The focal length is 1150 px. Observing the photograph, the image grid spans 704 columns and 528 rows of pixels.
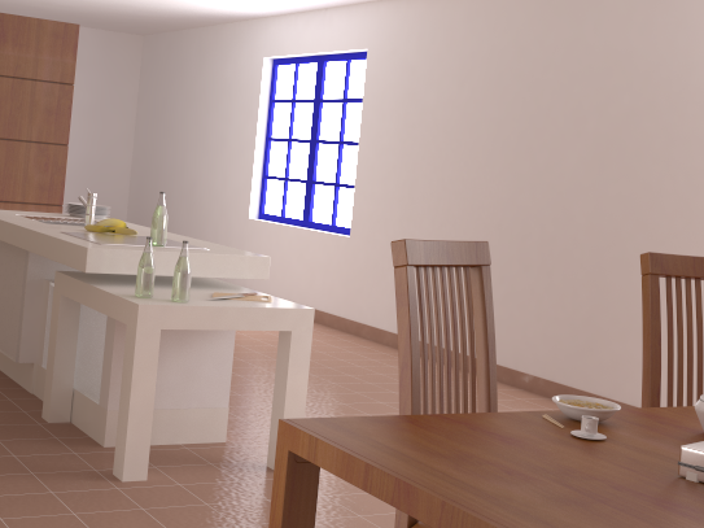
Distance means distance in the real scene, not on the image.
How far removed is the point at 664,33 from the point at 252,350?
10.5 feet

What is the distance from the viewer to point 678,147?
6015mm

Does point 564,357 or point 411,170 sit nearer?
point 564,357

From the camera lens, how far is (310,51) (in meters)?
9.35

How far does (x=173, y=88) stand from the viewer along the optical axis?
11.8 metres

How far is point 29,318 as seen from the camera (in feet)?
17.9

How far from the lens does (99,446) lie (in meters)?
4.66

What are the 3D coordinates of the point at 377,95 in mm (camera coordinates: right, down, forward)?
(192, -1250, 8468)

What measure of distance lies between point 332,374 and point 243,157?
392cm

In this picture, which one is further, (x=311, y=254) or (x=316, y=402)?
(x=311, y=254)

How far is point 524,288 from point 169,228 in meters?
5.52

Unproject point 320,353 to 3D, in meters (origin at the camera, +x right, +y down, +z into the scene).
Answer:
(-0.21, 0.58, 7.58)

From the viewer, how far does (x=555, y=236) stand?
6792 millimetres

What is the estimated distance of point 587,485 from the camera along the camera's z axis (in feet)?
6.00

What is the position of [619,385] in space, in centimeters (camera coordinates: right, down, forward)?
(144, 65, 634)

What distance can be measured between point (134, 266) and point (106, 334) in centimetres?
31

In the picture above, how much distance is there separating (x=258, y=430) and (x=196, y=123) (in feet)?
21.2

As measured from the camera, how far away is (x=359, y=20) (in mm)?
8723

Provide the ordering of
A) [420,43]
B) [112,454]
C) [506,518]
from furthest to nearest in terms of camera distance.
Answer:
[420,43], [112,454], [506,518]

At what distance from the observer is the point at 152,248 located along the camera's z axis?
15.7 feet

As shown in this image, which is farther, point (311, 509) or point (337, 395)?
point (337, 395)

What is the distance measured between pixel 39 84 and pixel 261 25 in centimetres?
320

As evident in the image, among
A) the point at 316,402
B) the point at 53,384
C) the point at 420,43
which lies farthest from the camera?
the point at 420,43
